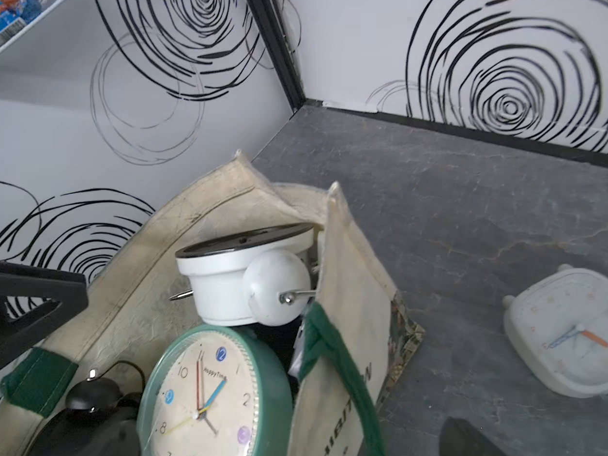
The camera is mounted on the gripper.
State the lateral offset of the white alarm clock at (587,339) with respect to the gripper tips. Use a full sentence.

Compared with the fingertips, the white alarm clock at (587,339) sits off to the side by 9.9 inches right.

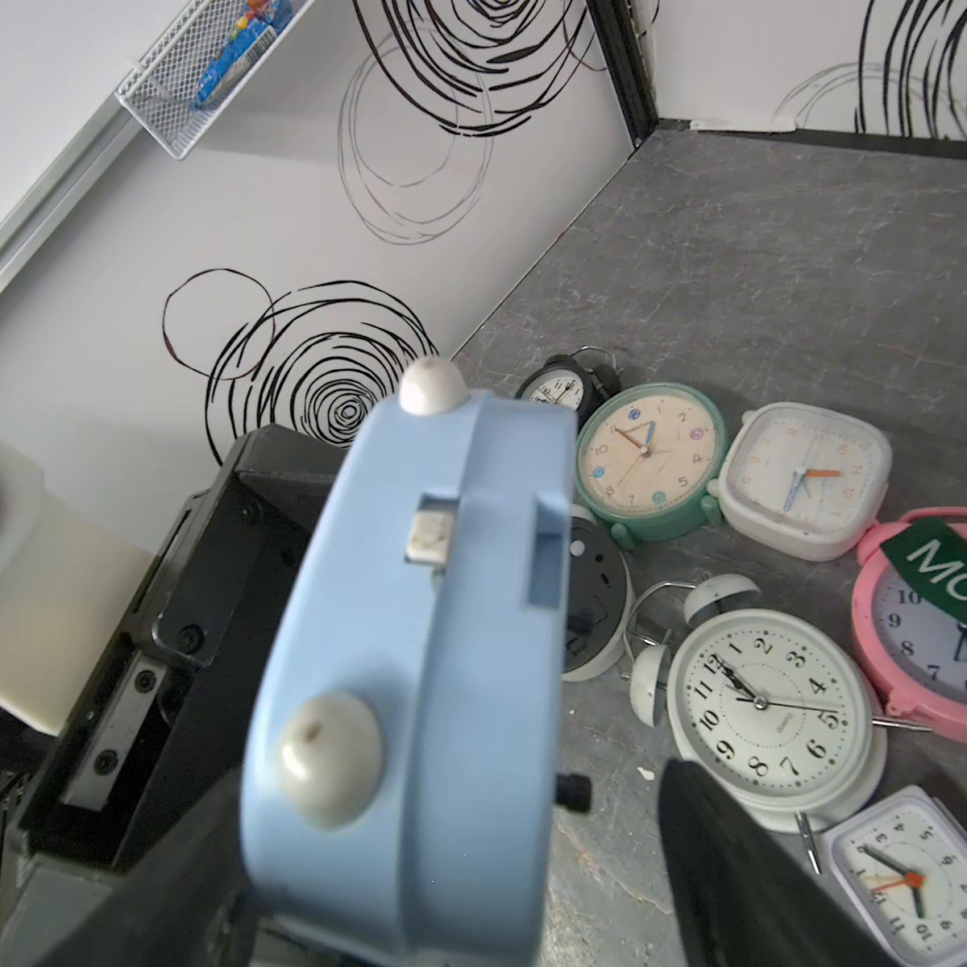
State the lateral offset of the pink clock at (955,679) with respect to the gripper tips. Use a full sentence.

Compared with the fingertips, the pink clock at (955,679) sits off to the side by 10.3 inches right.

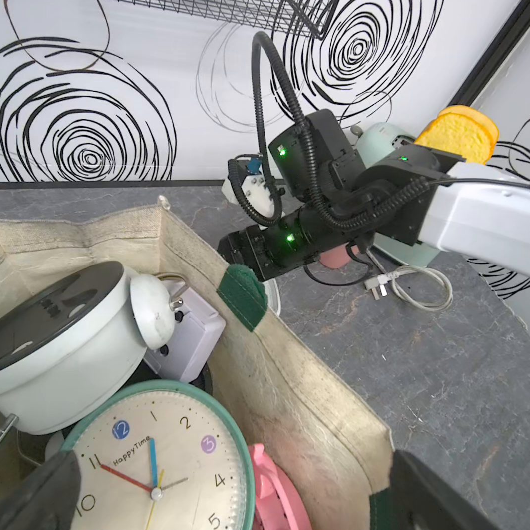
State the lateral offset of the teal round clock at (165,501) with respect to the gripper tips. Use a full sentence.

Compared with the fingertips, the teal round clock at (165,501) sits off to the side by 1.7 inches left.

